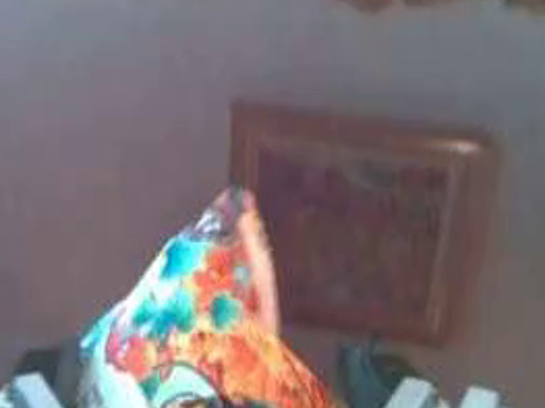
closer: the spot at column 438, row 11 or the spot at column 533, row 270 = spot at column 533, row 270
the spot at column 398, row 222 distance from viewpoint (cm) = 36
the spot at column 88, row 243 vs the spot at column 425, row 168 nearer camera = spot at column 88, row 243
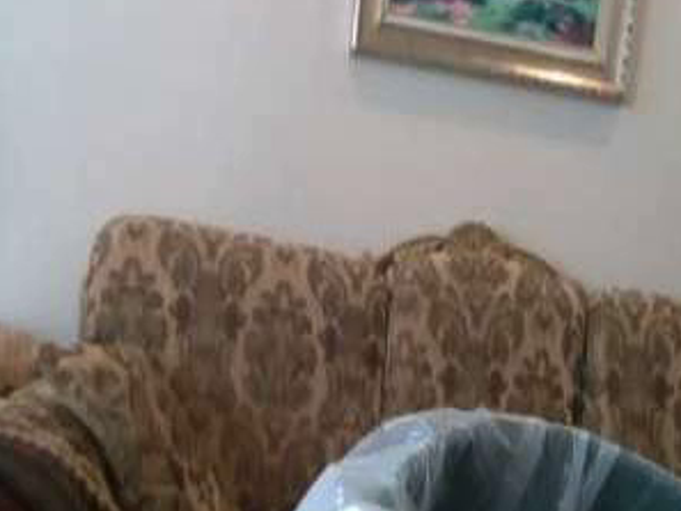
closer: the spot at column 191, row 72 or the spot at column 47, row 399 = spot at column 47, row 399
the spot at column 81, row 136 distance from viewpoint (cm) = 211
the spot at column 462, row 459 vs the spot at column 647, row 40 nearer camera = spot at column 462, row 459
